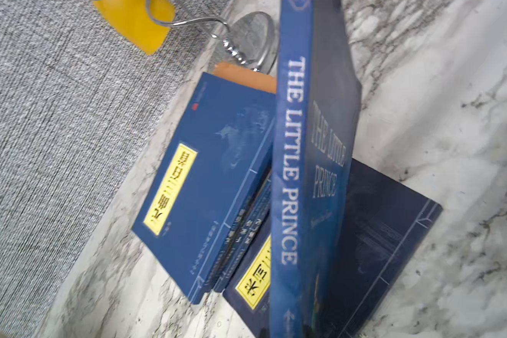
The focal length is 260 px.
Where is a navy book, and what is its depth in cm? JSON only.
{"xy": [216, 161], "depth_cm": 25.8}
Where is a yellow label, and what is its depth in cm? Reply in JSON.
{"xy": [183, 159], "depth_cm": 28.3}
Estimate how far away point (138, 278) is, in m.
0.437
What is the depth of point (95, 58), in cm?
45.4
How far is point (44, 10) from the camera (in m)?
0.394
